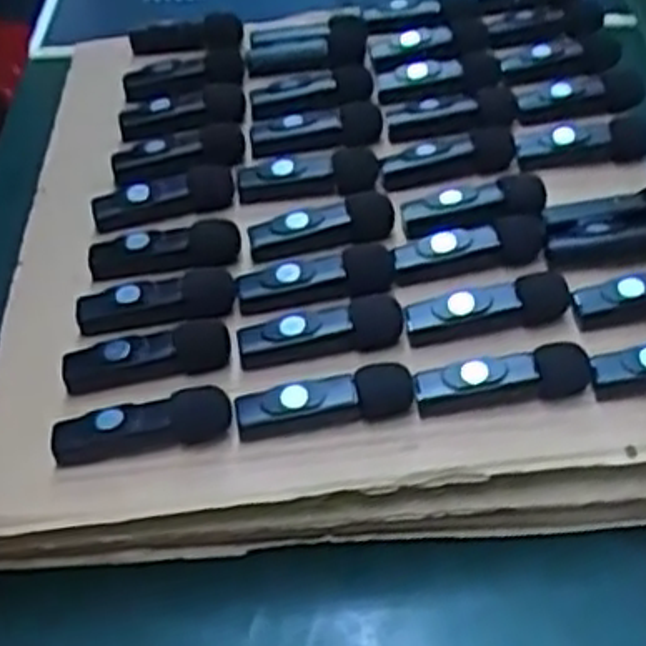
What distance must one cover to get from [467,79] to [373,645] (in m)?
0.283

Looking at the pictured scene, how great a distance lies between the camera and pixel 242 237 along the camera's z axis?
0.429 metres

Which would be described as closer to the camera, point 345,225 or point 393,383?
point 393,383

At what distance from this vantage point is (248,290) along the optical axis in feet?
1.338

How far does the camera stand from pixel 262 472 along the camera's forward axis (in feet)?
1.166

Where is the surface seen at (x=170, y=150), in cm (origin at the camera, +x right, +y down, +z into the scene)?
(-7.3, -8.3, 47.6)

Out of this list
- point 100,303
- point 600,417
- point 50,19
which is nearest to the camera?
point 600,417

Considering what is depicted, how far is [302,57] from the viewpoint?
0.537 metres

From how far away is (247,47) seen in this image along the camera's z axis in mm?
539

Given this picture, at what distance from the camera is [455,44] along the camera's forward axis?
1.700 ft

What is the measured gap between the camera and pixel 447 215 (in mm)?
421

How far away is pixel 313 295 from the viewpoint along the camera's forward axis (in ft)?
1.331

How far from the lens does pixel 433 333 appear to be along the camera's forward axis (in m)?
0.385

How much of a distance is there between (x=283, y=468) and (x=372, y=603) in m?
0.064

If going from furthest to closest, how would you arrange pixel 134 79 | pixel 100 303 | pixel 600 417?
pixel 134 79, pixel 100 303, pixel 600 417

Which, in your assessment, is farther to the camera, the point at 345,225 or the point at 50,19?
the point at 50,19

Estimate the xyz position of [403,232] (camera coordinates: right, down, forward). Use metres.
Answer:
(0.035, -0.040, 0.432)

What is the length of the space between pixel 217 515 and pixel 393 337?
9.8cm

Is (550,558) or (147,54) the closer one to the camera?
(550,558)

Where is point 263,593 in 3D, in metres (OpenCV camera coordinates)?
(-0.022, 0.103, 0.371)

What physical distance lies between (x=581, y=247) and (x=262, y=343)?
0.140m

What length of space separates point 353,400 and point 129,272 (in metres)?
0.132

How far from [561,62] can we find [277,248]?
0.635ft
